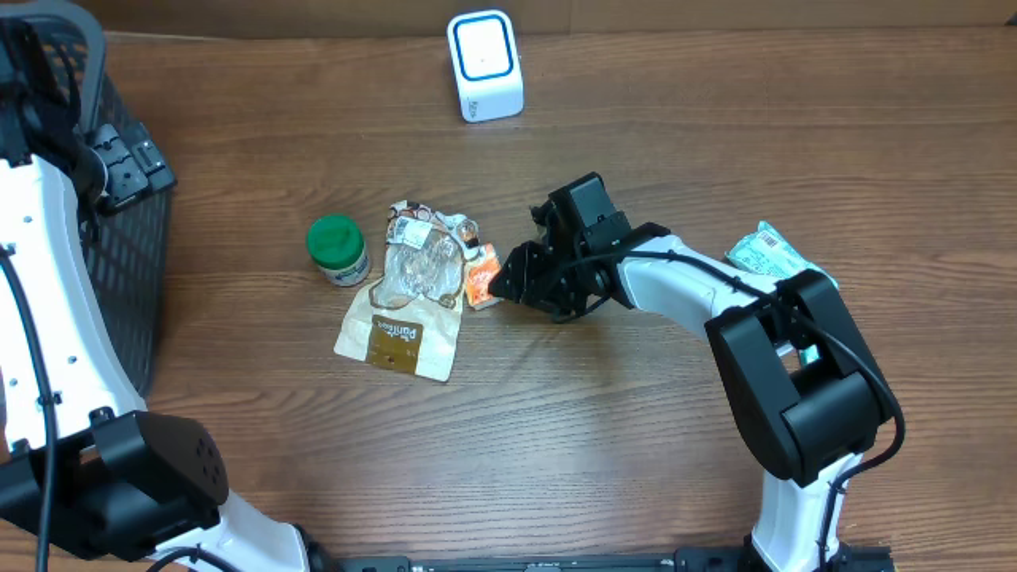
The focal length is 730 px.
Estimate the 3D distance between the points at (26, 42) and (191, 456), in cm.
33.7
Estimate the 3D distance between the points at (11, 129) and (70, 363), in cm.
15.5
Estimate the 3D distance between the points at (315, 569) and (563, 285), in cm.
38.8
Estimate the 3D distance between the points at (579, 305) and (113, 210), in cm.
50.1
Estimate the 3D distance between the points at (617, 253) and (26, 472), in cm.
48.7
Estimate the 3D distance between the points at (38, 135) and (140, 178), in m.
0.17
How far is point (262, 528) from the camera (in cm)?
62.4
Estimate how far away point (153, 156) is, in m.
0.66
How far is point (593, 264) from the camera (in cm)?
71.9
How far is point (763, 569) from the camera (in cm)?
69.5
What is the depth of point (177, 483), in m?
0.44
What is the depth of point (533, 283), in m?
0.83
